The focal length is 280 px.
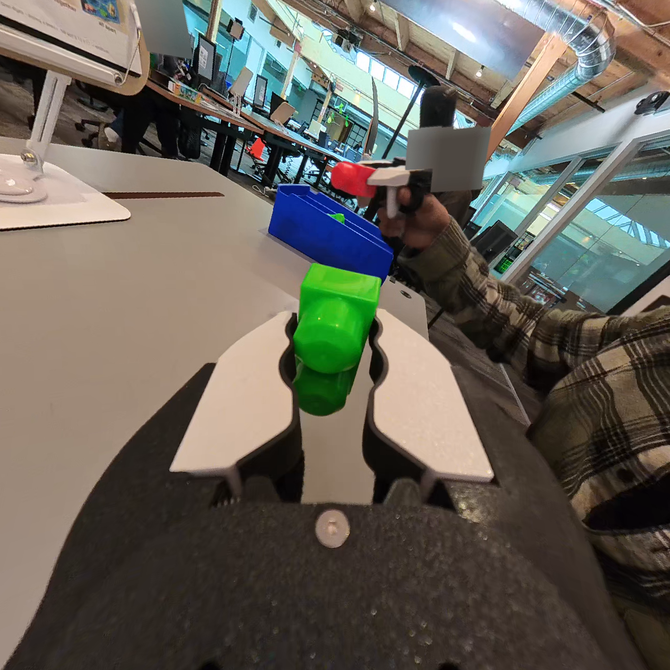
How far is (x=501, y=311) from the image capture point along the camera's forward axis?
0.452 m

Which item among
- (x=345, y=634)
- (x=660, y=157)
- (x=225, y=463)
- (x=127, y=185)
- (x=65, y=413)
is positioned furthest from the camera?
(x=660, y=157)

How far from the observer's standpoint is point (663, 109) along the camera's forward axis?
2.718 meters

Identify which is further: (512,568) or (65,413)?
(65,413)

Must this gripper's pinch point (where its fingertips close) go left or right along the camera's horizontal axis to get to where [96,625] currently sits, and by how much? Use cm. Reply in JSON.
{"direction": "left", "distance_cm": 3.2}

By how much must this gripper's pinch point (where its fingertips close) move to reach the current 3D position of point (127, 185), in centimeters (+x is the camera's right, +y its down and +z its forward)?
(-35.8, -24.9, 34.2)

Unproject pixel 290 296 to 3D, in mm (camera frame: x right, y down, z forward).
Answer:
(-72, -62, 456)

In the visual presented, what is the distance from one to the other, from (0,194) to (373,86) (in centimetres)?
213.6

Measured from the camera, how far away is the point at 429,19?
10.469ft

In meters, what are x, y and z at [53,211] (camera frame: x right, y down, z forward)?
(-0.338, -0.148, 0.338)

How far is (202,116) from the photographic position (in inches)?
86.76

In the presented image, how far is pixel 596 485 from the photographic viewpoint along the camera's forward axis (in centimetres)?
28.5

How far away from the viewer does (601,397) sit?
32.6cm

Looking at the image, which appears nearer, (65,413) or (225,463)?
(225,463)

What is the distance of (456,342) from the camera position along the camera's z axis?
2.847 meters

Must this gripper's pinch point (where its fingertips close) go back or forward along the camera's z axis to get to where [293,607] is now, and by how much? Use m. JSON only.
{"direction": "back", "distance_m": 0.103}

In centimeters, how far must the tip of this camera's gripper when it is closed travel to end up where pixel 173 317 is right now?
23.5

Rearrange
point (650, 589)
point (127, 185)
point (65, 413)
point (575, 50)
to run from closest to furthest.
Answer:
point (65, 413)
point (650, 589)
point (127, 185)
point (575, 50)

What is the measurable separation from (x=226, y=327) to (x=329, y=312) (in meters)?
0.259

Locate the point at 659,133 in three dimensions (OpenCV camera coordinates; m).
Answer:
(3.030, -1.882, 2.626)

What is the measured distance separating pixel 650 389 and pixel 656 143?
168.92 inches

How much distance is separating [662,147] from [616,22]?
1.237 m

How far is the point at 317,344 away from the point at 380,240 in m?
0.725

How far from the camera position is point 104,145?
2.212 metres

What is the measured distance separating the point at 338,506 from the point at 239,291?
1.260 feet

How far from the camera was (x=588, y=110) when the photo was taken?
4.025 meters

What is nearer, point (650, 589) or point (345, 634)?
point (345, 634)
